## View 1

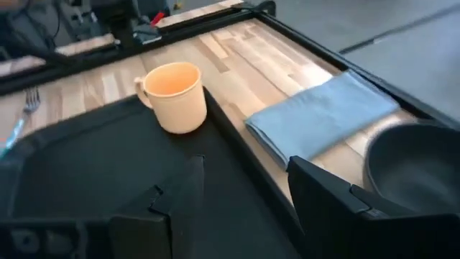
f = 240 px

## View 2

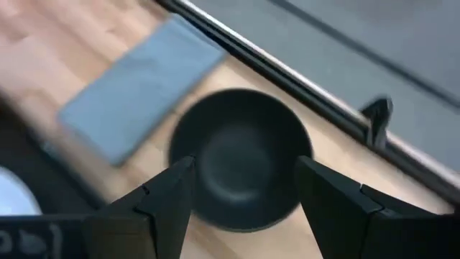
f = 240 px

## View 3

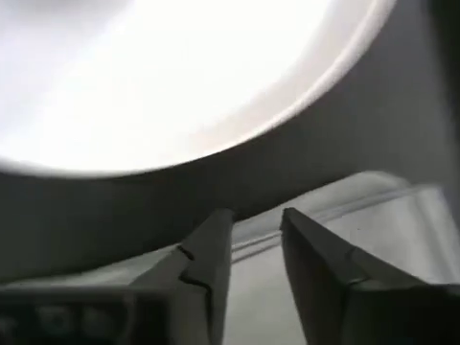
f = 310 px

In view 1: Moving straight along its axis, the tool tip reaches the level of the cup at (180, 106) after 235 mm.
